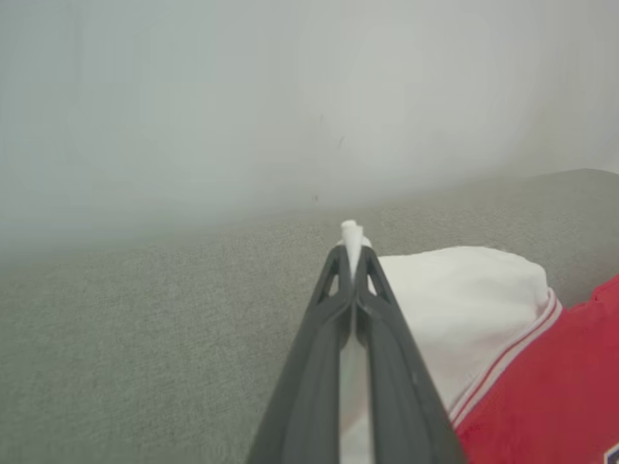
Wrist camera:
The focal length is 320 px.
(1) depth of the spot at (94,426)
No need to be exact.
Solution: Roughly 15 cm.
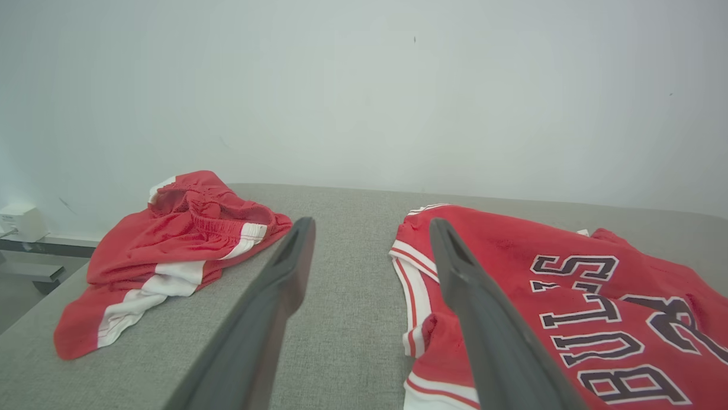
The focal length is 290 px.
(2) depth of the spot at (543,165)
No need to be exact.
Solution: Roughly 65 cm.
